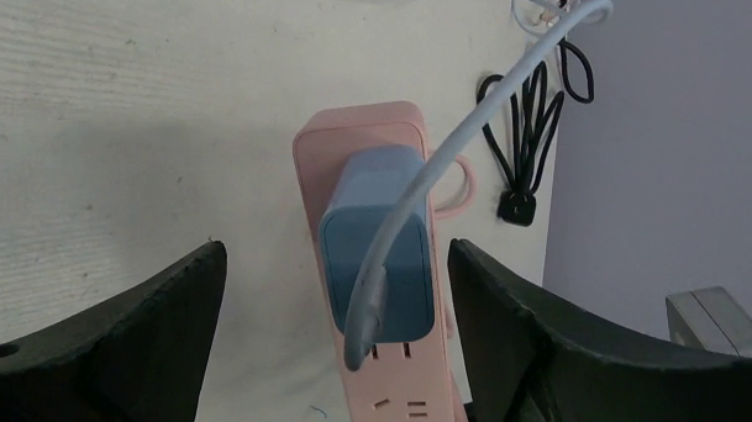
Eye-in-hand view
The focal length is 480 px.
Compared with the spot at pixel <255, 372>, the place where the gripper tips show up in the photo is higher.
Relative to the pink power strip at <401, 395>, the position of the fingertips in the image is higher.
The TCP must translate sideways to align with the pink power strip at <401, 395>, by 23 millimeters to the right.
